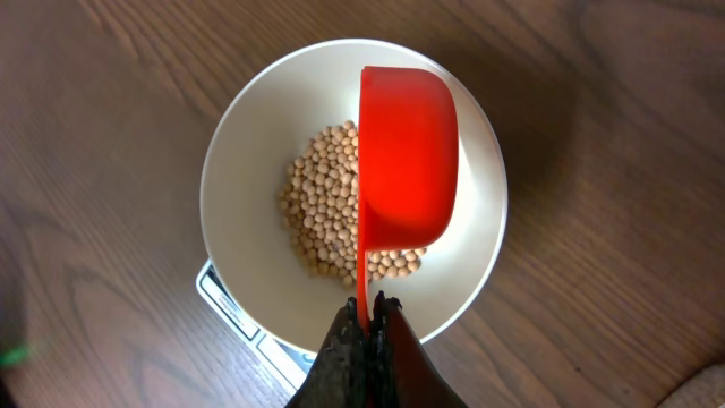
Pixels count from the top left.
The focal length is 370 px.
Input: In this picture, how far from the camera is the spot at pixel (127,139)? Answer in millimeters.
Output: 352 mm
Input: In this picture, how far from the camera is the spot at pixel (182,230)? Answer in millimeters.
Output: 335 mm
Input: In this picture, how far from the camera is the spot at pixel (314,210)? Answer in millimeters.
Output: 250 mm
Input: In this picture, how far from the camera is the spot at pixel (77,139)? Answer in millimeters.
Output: 369 mm
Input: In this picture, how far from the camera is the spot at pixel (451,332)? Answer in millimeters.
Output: 273 mm
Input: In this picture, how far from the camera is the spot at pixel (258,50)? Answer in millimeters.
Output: 315 mm
